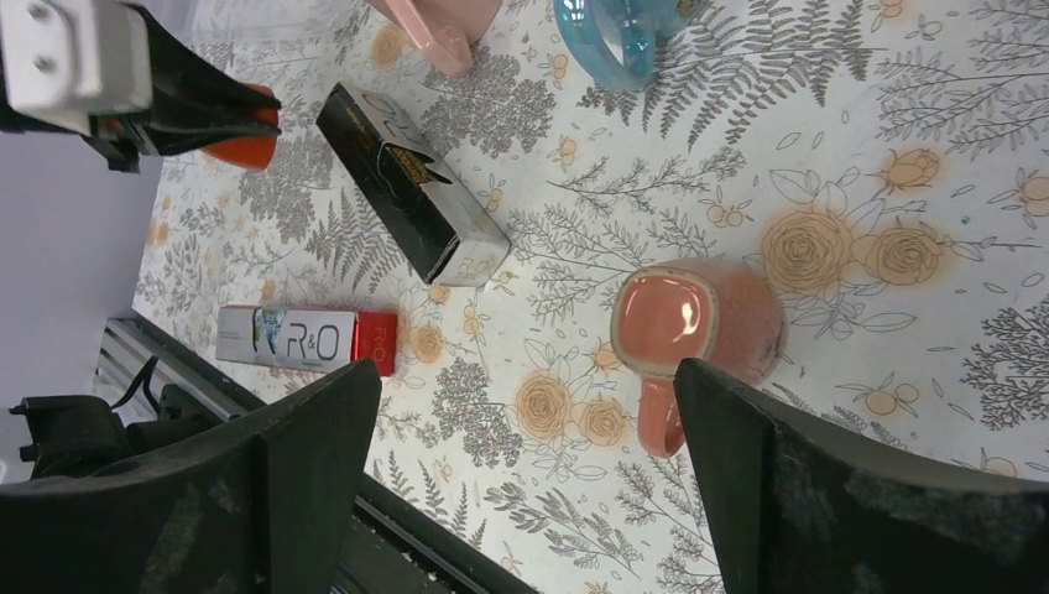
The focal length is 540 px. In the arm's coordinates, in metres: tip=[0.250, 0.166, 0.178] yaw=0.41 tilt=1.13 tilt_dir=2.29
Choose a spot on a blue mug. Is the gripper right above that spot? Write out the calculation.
Blue mug: pixel (624, 25)
Spot straight below the gripper: (636, 374)
Gap right in the image: about -0.017 m
Gap up in the image: about 0.189 m
Image right, in the arm's axes = (cos(yaw), sin(yaw)) = (cos(0.41), sin(0.41)) = (0.917, 0.399)
Image up, in the arm's axes = (-sin(yaw), cos(yaw)) = (-0.399, 0.917)
Move = gap right * image right + gap up * image up = -0.017 * (0.917, 0.399) + 0.189 * (-0.399, 0.917) = (-0.091, 0.167) m
New position = tip + move = (0.250, 0.166) + (-0.091, 0.167) = (0.159, 0.333) m
Length of the move = sqrt((-0.091)^2 + 0.167^2) = 0.190 m
Lined up (within 0.02 m)? 0.190 >= 0.02, so no
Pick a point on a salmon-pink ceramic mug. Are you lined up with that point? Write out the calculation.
Salmon-pink ceramic mug: pixel (697, 308)
Spot straight below the gripper: (636, 374)
Gap right in the image: about 0.027 m
Gap up in the image: about 0.023 m
Image right, in the arm's axes = (cos(yaw), sin(yaw)) = (cos(0.41), sin(0.41)) = (0.917, 0.399)
Image up, in the arm's axes = (-sin(yaw), cos(yaw)) = (-0.399, 0.917)
Move = gap right * image right + gap up * image up = 0.027 * (0.917, 0.399) + 0.023 * (-0.399, 0.917) = (0.016, 0.032) m
New position = tip + move = (0.250, 0.166) + (0.016, 0.032) = (0.266, 0.198) m
Length of the move = sqrt(0.016^2 + 0.032^2) = 0.036 m
Lined up (within 0.02 m)? 0.036 >= 0.02, so no
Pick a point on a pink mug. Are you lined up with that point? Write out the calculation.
Pink mug: pixel (445, 24)
Spot straight below the gripper: (636, 374)
Gap right in the image: about -0.140 m
Gap up in the image: about 0.235 m
Image right, in the arm's axes = (cos(yaw), sin(yaw)) = (cos(0.41), sin(0.41)) = (0.917, 0.399)
Image up, in the arm's axes = (-sin(yaw), cos(yaw)) = (-0.399, 0.917)
Move = gap right * image right + gap up * image up = -0.140 * (0.917, 0.399) + 0.235 * (-0.399, 0.917) = (-0.222, 0.160) m
New position = tip + move = (0.250, 0.166) + (-0.222, 0.160) = (0.028, 0.326) m
Length of the move = sqrt((-0.222)^2 + 0.160^2) = 0.274 m
Lined up (within 0.02 m)? 0.274 >= 0.02, so no
